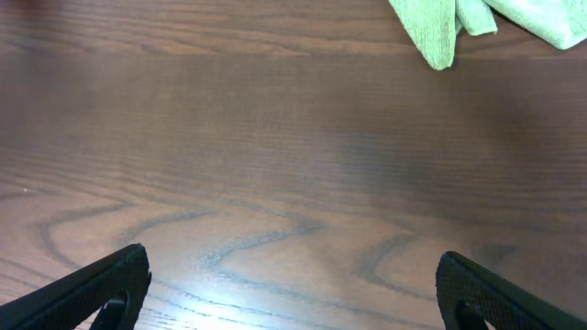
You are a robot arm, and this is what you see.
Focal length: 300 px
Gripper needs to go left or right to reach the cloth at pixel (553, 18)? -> right
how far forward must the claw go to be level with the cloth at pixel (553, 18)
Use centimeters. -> Looks like 23.4 centimeters.
